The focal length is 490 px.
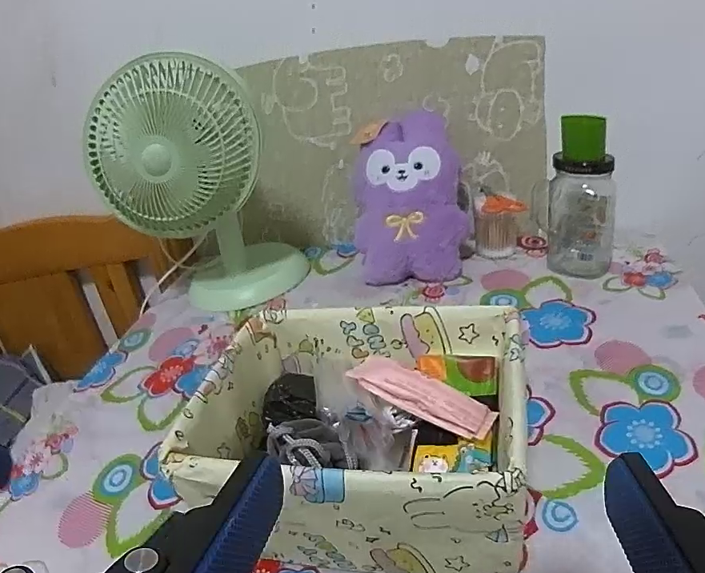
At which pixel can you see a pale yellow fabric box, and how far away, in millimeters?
(382, 524), 224 millimeters

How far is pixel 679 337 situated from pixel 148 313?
0.655m

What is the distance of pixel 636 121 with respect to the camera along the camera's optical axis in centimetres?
56.1

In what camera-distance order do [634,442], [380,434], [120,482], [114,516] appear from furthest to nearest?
[120,482] > [114,516] > [634,442] > [380,434]

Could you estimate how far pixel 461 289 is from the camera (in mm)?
555

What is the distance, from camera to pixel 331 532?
237 millimetres

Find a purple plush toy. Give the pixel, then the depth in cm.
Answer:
(406, 203), 56.8 cm

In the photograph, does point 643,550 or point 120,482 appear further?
point 120,482

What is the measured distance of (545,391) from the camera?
37.7 cm

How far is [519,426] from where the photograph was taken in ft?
0.721

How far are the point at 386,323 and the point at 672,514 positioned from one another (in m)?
0.273

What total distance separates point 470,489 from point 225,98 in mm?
438

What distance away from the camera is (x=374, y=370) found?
30.3 cm

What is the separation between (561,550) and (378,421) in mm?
138

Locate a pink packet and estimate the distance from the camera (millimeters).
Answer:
(422, 401), 282 millimeters

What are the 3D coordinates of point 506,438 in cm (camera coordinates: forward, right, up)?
(22.6, 7.5, -7.5)

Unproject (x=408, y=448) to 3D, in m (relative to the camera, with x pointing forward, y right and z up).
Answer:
(0.282, 0.032, -0.097)

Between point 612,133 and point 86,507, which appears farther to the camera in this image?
point 612,133

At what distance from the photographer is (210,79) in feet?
1.517

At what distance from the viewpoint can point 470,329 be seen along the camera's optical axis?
0.326 m
